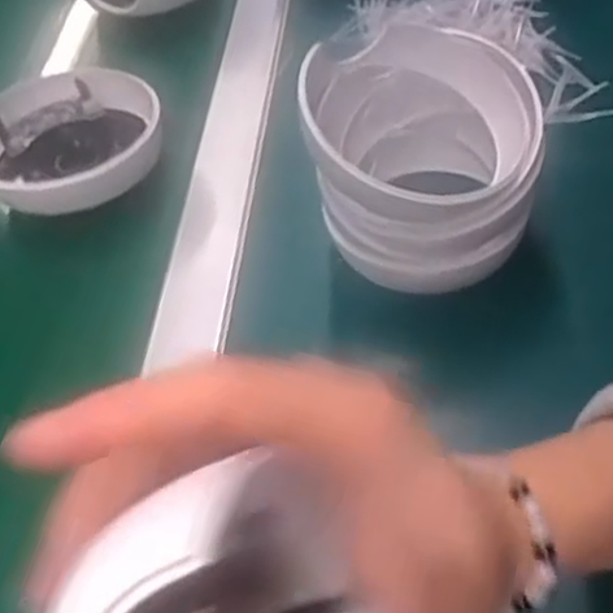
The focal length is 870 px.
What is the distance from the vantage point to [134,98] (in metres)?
0.600

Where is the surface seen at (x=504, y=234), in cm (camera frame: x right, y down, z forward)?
(10.6, -3.9, 45.5)

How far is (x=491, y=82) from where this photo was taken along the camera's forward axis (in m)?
0.459

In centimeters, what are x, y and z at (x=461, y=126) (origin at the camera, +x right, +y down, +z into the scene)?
(9.2, -10.7, 51.0)

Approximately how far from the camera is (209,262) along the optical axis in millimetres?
571

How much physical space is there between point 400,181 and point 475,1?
0.641ft

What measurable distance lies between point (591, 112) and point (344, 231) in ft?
0.701

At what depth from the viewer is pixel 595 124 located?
0.561m

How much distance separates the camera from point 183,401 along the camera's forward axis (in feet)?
0.590

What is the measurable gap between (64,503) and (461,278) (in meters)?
0.322

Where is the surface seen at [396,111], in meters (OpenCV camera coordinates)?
(0.054, -0.115, 0.513)

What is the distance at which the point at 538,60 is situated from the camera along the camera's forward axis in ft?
1.961

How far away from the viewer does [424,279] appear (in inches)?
18.42

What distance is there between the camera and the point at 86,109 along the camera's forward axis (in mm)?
606

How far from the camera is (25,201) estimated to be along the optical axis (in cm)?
54.1
